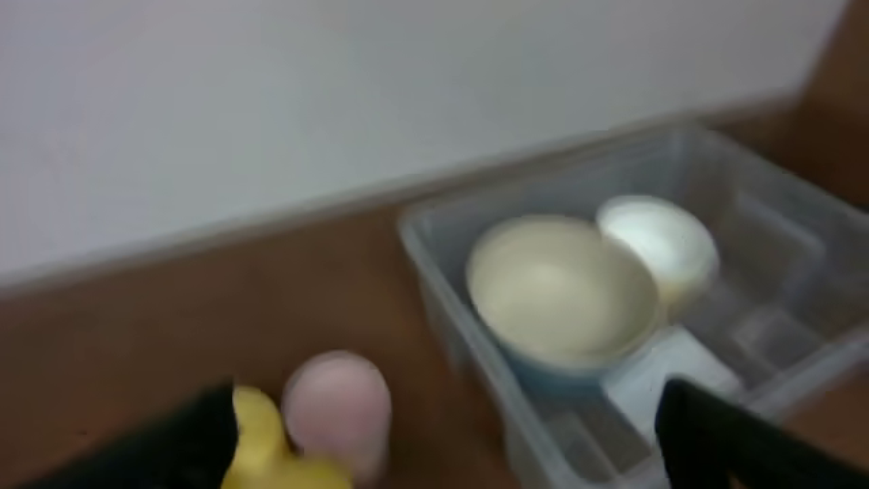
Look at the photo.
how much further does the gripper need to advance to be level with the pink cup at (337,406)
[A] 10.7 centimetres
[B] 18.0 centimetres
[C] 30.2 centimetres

[B] 18.0 centimetres

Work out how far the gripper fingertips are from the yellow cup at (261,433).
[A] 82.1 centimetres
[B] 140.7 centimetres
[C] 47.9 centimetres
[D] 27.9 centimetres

[D] 27.9 centimetres

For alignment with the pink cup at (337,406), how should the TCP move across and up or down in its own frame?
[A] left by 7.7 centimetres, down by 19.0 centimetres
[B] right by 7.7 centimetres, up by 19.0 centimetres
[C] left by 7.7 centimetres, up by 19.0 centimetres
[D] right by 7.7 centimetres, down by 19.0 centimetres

[A] left by 7.7 centimetres, down by 19.0 centimetres

